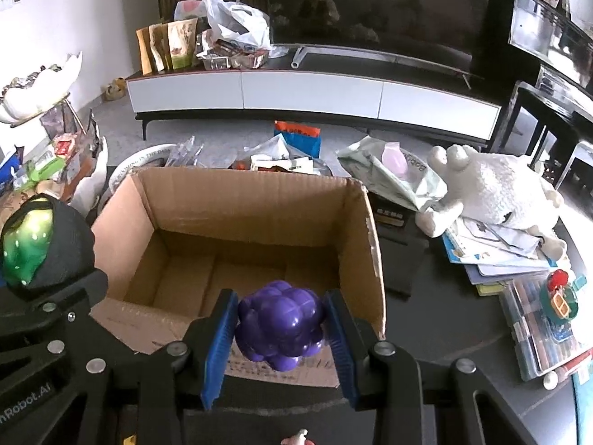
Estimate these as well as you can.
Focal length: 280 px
Operator: Express the location of the purple grape toy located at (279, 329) relative to the camera as a 3D vector in mm, with the axes being x right, y down, z forward.
Robot: (-1, 39, 96)
